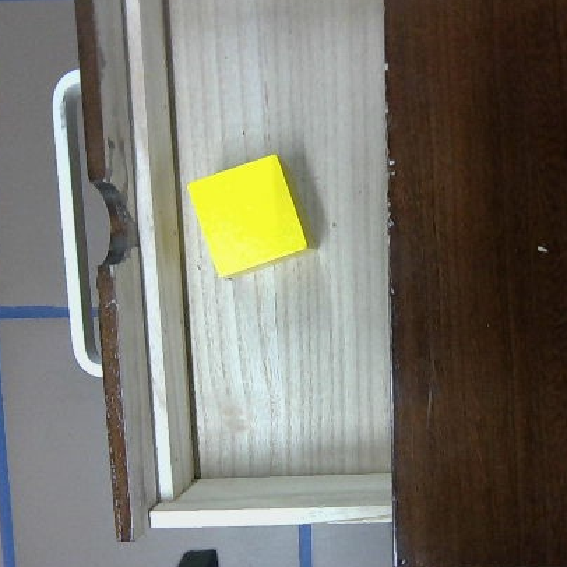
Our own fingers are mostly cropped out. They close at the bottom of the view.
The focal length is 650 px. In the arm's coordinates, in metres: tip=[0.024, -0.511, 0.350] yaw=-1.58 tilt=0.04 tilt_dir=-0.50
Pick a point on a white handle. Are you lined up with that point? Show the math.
White handle: pixel (77, 306)
Where the gripper would land: (385, 429)
Offset right in the picture: about -0.219 m
Offset up in the picture: about 0.054 m
Picture right, in the arm's axes = (cos(yaw), sin(yaw)) = (cos(-1.58), sin(-1.58)) = (-0.009, -1.000)
Picture up, in the arm's axes = (-sin(yaw), cos(yaw)) = (1.000, -0.009)
Move = offset right * picture right + offset up * picture up = -0.219 * (-0.009, -1.000) + 0.054 * (1.000, -0.009) = (0.056, 0.219) m
Goal = tip + move = (0.024, -0.511) + (0.056, 0.219) = (0.080, -0.292) m
Length of the move = sqrt(0.056^2 + 0.219^2) = 0.226 m
Lined up (within 0.02 m)? 0.226 >= 0.02, so no
